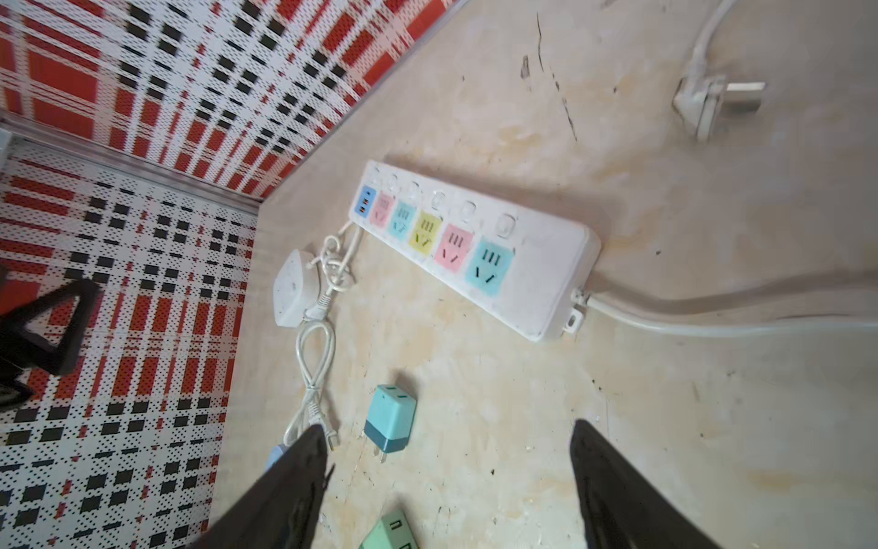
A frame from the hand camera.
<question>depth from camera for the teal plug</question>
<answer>It's roughly 277 millimetres from the lens.</answer>
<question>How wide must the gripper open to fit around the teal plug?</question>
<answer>The teal plug: about 44 millimetres.</answer>
